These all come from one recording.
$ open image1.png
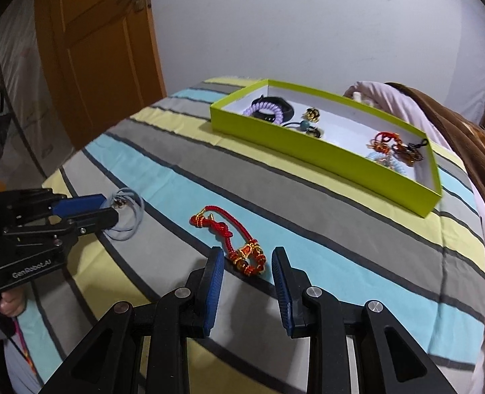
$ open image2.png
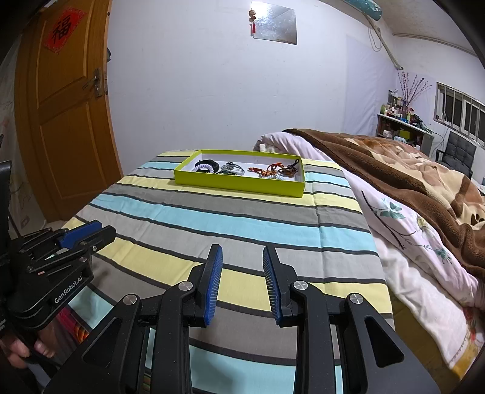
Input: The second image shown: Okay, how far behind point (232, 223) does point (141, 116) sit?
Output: ~83.2 cm
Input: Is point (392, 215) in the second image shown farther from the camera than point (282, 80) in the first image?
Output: no
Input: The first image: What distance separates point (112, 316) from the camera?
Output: ~5.7 cm
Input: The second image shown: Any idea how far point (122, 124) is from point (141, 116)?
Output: ~16.7 cm
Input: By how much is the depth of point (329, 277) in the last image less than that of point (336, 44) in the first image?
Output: 66.1 cm
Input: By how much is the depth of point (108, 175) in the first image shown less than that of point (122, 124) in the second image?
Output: 88.9 cm
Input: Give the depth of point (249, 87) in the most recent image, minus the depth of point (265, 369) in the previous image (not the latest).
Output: 114.2 cm
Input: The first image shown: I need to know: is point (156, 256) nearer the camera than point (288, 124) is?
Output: yes
